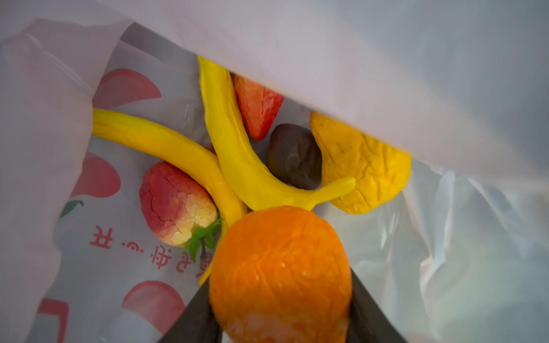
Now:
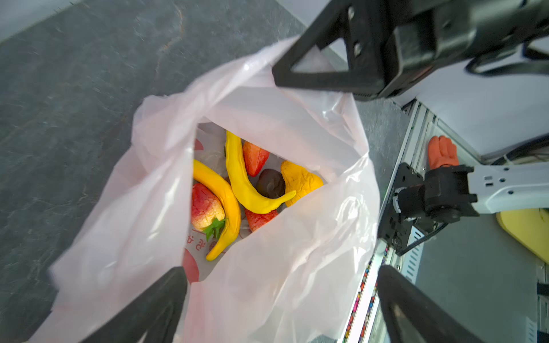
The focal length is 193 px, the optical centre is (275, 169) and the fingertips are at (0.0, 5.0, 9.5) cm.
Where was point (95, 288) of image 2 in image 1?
out of view
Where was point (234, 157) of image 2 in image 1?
[217, 108]
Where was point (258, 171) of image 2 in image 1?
[266, 131]
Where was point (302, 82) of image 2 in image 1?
out of view
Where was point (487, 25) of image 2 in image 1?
out of view
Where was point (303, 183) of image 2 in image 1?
[369, 160]
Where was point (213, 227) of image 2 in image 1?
[197, 238]
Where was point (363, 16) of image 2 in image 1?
out of view
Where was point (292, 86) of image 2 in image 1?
out of view
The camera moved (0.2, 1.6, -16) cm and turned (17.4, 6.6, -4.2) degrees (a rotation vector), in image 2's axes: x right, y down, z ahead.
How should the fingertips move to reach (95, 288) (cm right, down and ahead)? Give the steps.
In image 1: out of view, so can't triangulate
Estimated depth ≈ 11.4 cm
Right of the camera ≈ -10.7 cm
Down from the camera ≈ 6.6 cm
From the fingertips = (right, down, depth) - fingertips = (-10.7, 6.6, 11.4) - (0.0, 5.0, 9.5) = (-10.7, 1.6, 1.9) cm
Between the fingers? no
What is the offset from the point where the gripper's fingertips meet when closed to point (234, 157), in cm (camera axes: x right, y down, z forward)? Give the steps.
In image 1: (217, 108)
Lens distortion: small
Without the rotation = (217, 108) rotated by (-17.4, -6.6, 4.2) degrees = (198, 163)
Shift in x = 198 - 234 = -36 px
Pixels from centre = 198 - 275 = -77 px
Depth = (focal length × move right - pixels from centre × move ahead) / shift = (193 × 0.2 - (-77) × (-16)) / (-36) = (38.6 - 1232) / (-36) = -1193.4 / (-36) = 33.2 cm
Right of the camera ≈ -7.1 cm
Down from the camera ≈ -1.9 cm
From the fingertips = (right, down, depth) - fingertips = (-7.1, -1.9, 33.2) - (0.0, 5.0, 9.5) = (-7.1, -6.9, 23.7) cm
Between the fingers? no
